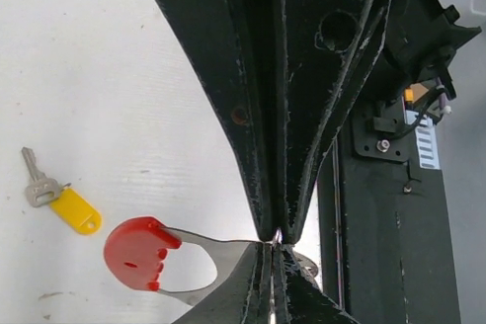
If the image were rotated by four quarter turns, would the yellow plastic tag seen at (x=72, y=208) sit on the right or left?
left
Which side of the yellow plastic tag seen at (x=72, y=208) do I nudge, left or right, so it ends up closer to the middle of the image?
left
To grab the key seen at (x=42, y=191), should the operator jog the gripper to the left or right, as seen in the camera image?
left
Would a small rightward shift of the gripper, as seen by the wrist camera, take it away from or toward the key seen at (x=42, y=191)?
away from
